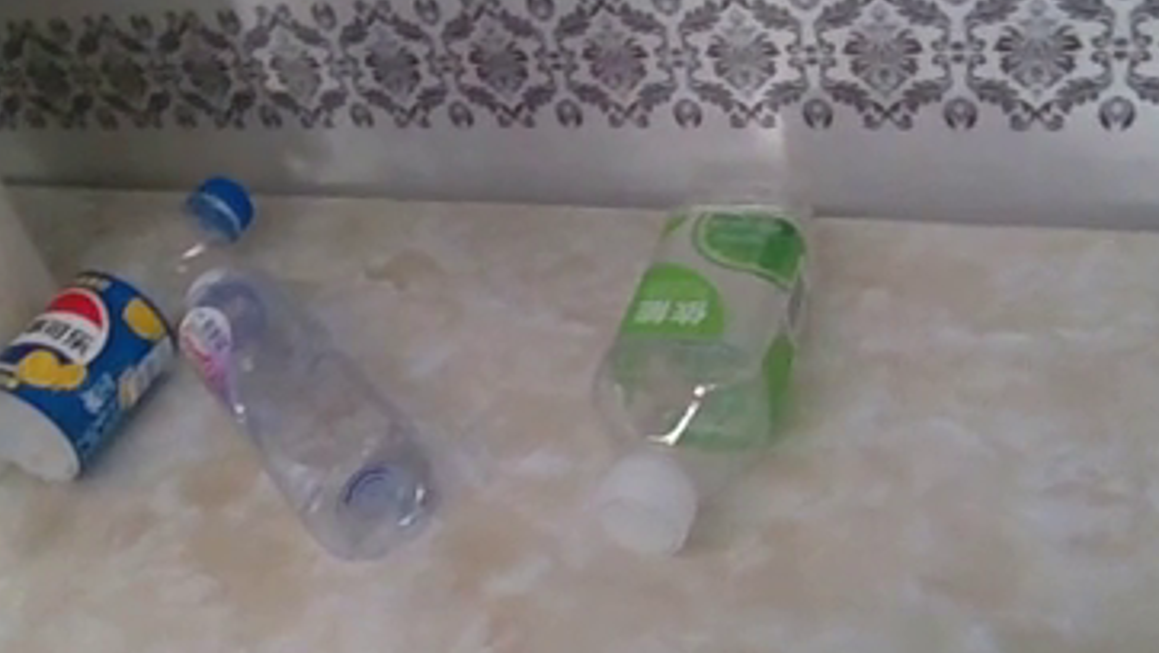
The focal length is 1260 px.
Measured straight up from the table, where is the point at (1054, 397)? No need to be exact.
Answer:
0 cm.
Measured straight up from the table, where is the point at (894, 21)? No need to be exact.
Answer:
8 cm.
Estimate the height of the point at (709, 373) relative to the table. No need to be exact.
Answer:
5 cm.
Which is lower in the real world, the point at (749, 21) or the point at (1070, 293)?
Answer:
The point at (1070, 293).
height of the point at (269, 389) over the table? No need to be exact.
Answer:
5 cm.
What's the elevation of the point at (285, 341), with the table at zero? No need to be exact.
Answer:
5 cm.
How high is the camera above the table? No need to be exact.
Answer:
33 cm.
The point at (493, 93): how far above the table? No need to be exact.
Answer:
5 cm.
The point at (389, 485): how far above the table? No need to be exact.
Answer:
3 cm.
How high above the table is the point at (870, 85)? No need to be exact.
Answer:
5 cm.
